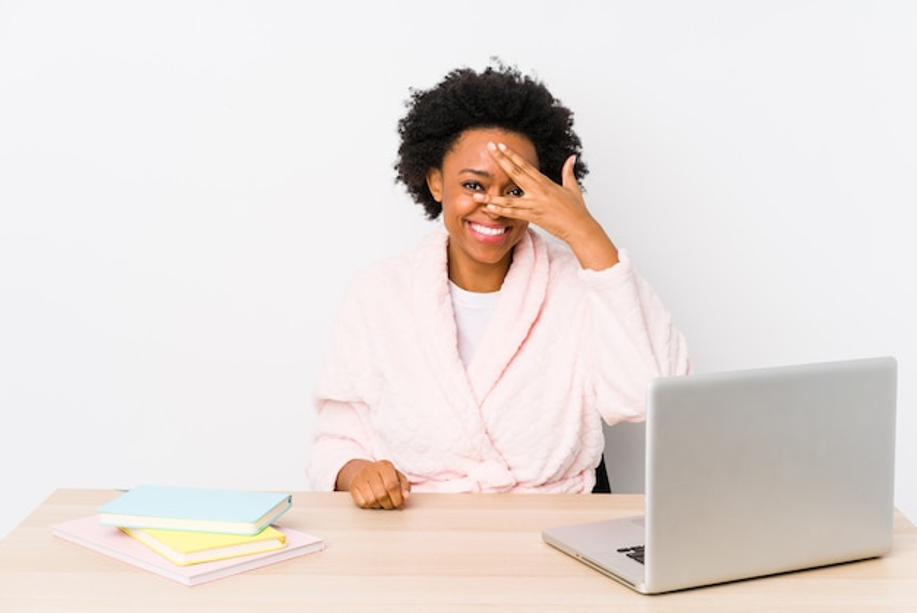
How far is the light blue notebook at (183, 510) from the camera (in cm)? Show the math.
Opposite edges: (104, 505), (283, 515)
Actual span ≈ 25.0 cm
Span in pixels = √((283 − 104)² + (515 − 505)²) = 179 px
Focal length ≈ 1180 px
Depth = focal length × actual span ÷ span in pixels = 1180 × 25.0 ÷ 179 = 164.8 cm
